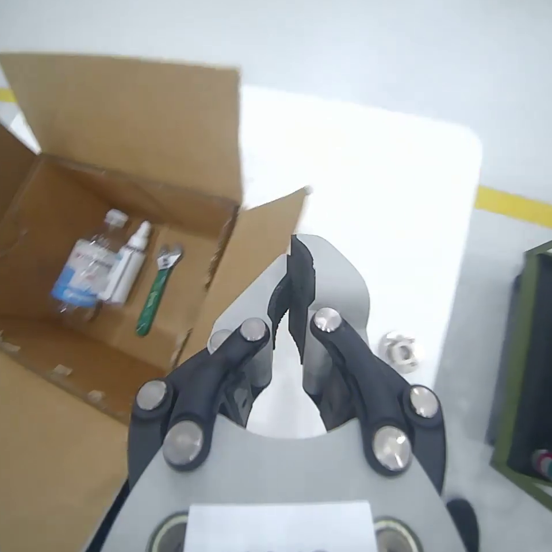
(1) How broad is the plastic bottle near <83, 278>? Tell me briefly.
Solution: About 6.1 cm.
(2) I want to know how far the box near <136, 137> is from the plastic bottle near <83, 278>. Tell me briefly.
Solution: About 24.6 cm.
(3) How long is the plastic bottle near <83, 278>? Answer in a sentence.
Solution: I'd put the plastic bottle near <83, 278> at 19.0 cm.
